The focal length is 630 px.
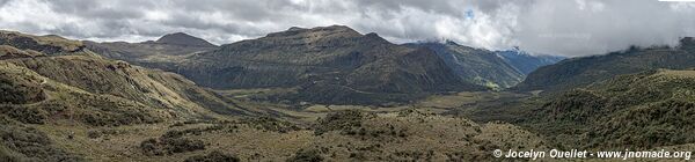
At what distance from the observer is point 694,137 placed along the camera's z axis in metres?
78.9

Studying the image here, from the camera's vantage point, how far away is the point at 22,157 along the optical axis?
7025 cm

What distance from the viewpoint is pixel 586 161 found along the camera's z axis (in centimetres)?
6900

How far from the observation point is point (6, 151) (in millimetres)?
68750

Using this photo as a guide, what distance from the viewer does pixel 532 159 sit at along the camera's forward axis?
75500 millimetres

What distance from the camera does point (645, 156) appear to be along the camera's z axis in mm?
66688

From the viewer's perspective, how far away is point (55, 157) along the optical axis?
77.5 meters

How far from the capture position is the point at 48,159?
249ft

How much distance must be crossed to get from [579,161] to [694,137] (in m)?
20.0

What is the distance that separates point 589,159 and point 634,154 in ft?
15.9

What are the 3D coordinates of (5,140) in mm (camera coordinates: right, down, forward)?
(-42177, 7351, 77812)

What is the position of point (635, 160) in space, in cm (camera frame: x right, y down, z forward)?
(2957, 815, 6488)

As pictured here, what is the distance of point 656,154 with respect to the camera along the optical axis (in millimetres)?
66438

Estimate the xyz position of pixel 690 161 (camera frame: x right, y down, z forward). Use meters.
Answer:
(32.60, 7.64, 59.94)
